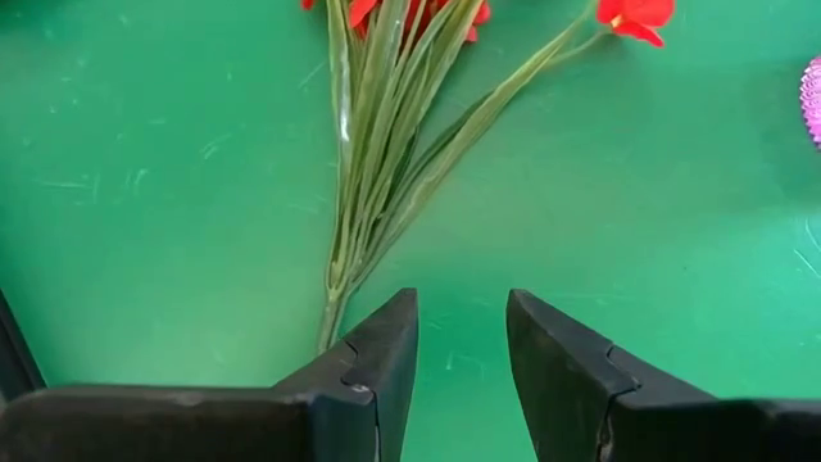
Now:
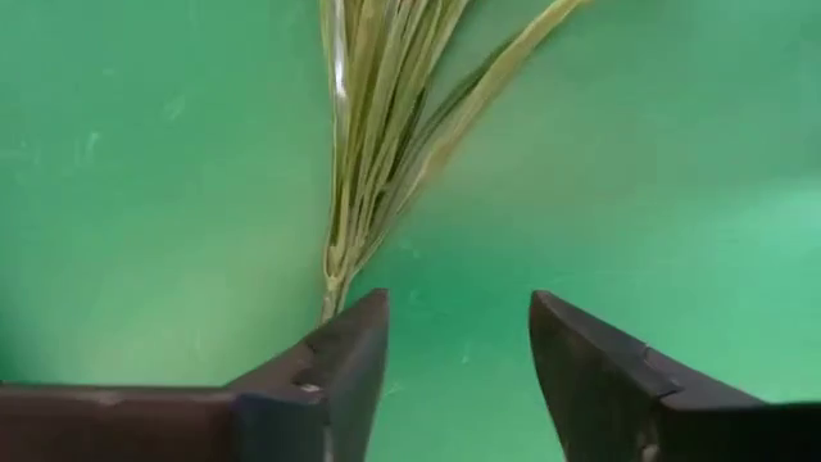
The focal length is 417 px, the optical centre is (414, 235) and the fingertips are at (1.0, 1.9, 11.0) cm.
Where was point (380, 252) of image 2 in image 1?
[375, 271]
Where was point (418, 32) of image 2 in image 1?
[409, 91]
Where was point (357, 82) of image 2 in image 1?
[357, 130]
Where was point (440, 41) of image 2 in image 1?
[427, 97]
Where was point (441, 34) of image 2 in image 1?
[428, 92]
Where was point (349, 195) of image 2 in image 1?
[349, 221]
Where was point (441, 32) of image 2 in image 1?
[428, 91]
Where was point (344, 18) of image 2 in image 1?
[349, 79]
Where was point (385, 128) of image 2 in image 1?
[381, 165]
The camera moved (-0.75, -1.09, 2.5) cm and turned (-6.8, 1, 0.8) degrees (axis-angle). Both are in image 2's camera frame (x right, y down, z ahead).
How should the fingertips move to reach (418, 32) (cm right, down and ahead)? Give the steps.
Same point in image 1: (409, 91)
Lens distortion: small
With the camera's turn undone = (409, 91) rotated by (6.8, -1, -0.8) degrees = (399, 33)
Parallax in x = 399 − 418 = -19 px
Pixels from centre = 399 − 414 = -15 px
Depth = (focal length × move right − pixels from centre × move ahead) ÷ parallax = (417 × (-0.75) − (-15) × 2.5) ÷ (-19) = (-312.75 − (-37.5)) ÷ (-19) = -275.25 ÷ (-19) = 14.5 cm
Right of the camera = (x − centre x) × depth ÷ focal length = (418 − 414) × 14.5 ÷ 417 = 0.1 cm
Down from the camera = (y − centre y) × depth ÷ focal length = (32 − 235) × 14.5 ÷ 417 = -7.1 cm
Offset = (right, down, depth) − fingertips = (0.1, -7.1, 14.5) − (1.0, 1.9, 11.0) = (-0.9, -9.0, 3.5) cm
If I closed now, would that point be between the fingertips? no
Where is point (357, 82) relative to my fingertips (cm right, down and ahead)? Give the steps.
Same point in image 1: (357, 130)
Lens distortion: small, but there's too little parallax to triangulate reliably
Depth by eye ≈ 14.2 cm
Right of the camera = (x − centre x) × depth ÷ focal length = (357 − 414) × 14.2 ÷ 417 = -1.9 cm
Down from the camera = (y − centre y) × depth ÷ focal length = (82 − 235) × 14.2 ÷ 417 = -5.2 cm
Offset = (right, down, depth) − fingertips = (-1.9, -5.2, 14.2) − (1.0, 1.9, 11.0) = (-2.9, -7.1, 3.2) cm
If I closed now, would that point be between the fingertips? no
